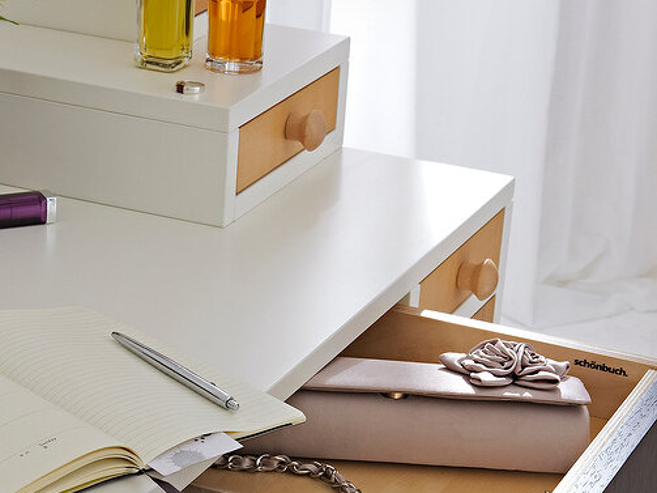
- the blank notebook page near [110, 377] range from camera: 1.29 metres.
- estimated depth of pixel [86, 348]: 1.32 metres.
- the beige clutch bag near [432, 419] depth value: 1.45 metres.
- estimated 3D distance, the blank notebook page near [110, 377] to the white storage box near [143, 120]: 0.33 metres.
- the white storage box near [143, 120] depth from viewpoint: 1.57 metres.
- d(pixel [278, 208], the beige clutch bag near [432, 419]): 0.25 metres.
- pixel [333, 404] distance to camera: 1.45 metres.
